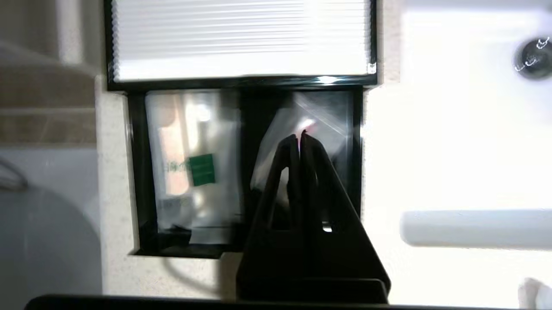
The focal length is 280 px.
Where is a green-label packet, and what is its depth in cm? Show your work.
Location: (193, 167)
Edge pixels: (199, 155), (203, 184)
Apparent size = sqrt((203 - 199)^2 + (184 - 155)^2) = 29 px
Real size ≈ 2.8 cm
Distance = focal length * real size / apparent size = 280 * 2.8 / 29 = 27.0 cm
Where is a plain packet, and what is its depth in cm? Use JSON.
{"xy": [327, 116], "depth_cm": 24.8}
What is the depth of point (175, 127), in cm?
25.9
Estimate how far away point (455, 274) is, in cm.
27.5
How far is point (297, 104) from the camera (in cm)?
24.8
